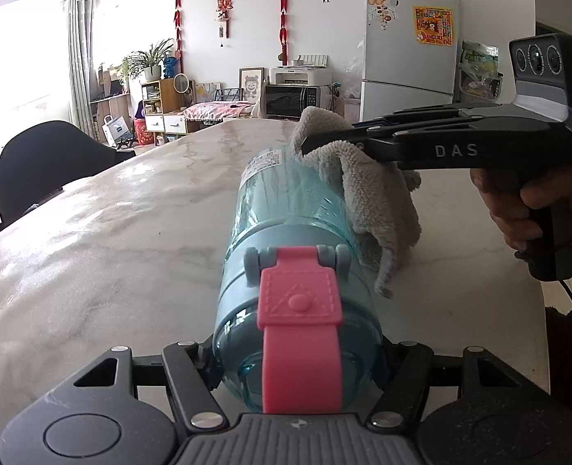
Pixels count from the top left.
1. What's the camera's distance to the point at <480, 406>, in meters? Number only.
0.054
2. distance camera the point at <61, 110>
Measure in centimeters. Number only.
324.7
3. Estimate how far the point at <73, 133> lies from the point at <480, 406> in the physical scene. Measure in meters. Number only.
1.178
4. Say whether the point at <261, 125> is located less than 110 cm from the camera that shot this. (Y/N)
Y.
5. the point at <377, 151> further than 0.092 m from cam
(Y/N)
Y.
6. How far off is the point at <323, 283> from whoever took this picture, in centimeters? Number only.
9.1
